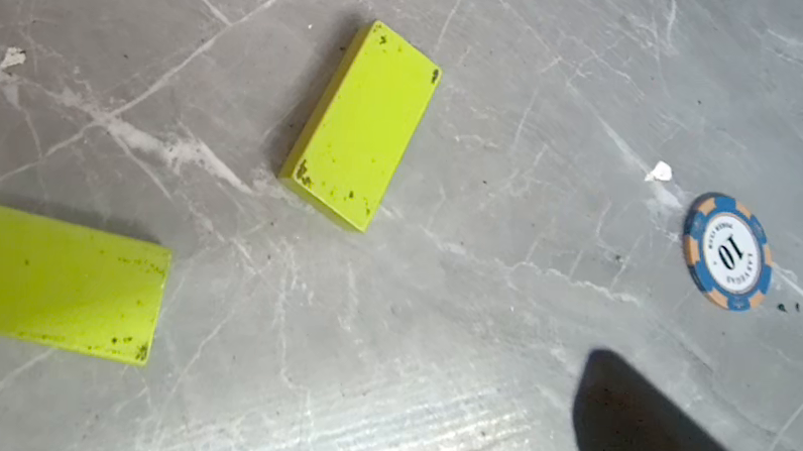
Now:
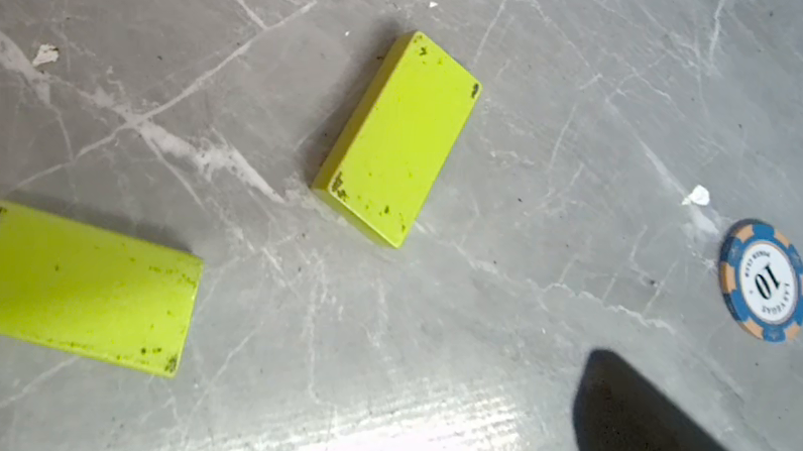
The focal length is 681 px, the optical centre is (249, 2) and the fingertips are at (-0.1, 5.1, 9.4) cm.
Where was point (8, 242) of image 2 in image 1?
out of view
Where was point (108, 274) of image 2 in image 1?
[78, 267]
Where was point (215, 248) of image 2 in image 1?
[185, 240]
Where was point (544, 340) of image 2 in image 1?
[512, 317]
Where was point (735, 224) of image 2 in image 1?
[698, 198]
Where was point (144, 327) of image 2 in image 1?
[115, 317]
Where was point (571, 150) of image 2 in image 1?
[534, 132]
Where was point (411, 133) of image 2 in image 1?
[373, 120]
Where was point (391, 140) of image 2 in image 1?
[354, 128]
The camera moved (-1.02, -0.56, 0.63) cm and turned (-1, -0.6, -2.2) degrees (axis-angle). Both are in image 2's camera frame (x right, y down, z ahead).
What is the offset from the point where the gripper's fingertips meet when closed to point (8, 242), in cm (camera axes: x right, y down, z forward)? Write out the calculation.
In image 1: out of view, so can't triangulate
Depth ~ 18.2 cm
Right of the camera ~ -6.4 cm
Down from the camera ~ 6.0 cm
Offset = (right, down, depth) - fingertips = (-6.4, 6.0, 18.2) - (-0.1, 5.1, 9.4) = (-6.3, 0.9, 8.8) cm
Between the fingers? no
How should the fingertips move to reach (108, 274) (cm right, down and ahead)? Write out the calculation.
In image 1: (78, 267)
Lens distortion: small
Corrected for the turn = (78, 267) rotated by (1, 0.6, 2.2) degrees = (77, 246)
Disparity in x = 77 - 108 = -31 px
Pixels from centre = 77 - 249 = -172 px
Depth = (focal length * move right - pixels from centre * move ahead) / disparity = (681 * (-1.02) - (-172) * 0.63) / (-31) = (-694.62 - (-108.36)) / (-31) = -586.26 / (-31) = 18.9 cm
Right of the camera ~ -3.9 cm
Down from the camera ~ 7.1 cm
Offset = (right, down, depth) - fingertips = (-3.9, 7.1, 18.9) - (-0.1, 5.1, 9.4) = (-3.8, 2.0, 9.5) cm
Between the fingers? no
